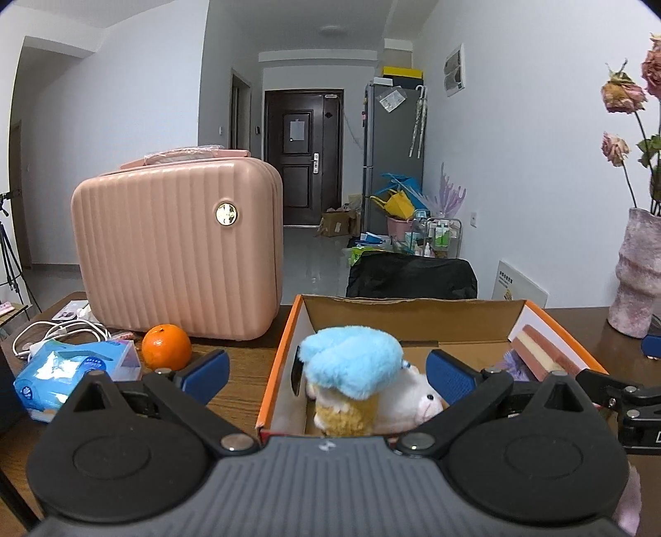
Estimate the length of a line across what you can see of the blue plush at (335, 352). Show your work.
True span ≈ 8.0 cm
Opposite edges: (303, 340), (395, 375)
Apparent span = √((395 - 303)² + (375 - 340)²) = 98 px
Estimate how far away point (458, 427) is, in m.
0.064
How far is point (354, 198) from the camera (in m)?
4.478
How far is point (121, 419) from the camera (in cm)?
5.7
